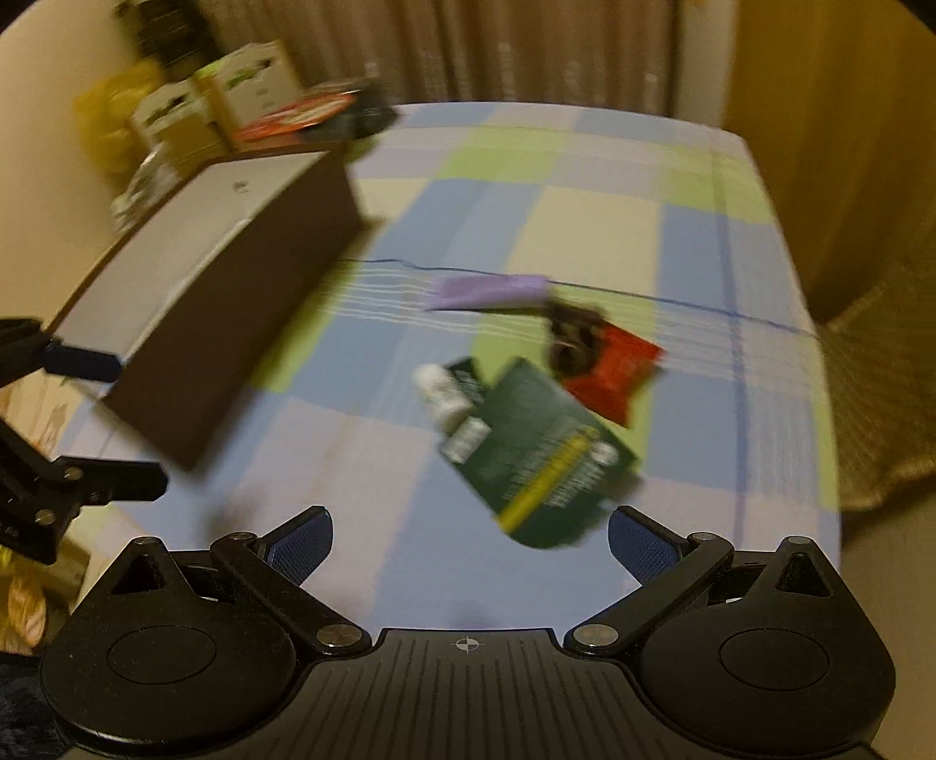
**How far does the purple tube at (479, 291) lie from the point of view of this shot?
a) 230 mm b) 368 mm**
b

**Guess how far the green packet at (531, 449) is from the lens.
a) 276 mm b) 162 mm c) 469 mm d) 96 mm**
a

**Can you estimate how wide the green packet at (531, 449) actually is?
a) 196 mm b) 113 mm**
b

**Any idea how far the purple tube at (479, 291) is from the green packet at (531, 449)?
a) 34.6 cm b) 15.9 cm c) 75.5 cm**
b

